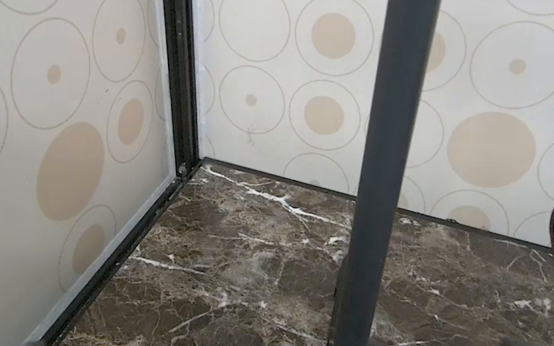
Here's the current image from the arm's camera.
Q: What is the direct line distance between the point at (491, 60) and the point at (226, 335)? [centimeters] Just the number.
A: 41.9
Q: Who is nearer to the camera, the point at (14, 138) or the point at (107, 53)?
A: point at (14, 138)
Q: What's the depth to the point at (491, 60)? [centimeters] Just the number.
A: 52.4
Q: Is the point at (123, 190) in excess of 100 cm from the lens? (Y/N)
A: N
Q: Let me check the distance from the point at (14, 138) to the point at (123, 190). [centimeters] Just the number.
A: 21.1
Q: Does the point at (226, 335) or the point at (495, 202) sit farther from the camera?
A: point at (495, 202)
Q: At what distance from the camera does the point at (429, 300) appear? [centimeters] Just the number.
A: 51.8
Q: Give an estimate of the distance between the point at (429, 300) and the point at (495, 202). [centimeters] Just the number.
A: 19.0
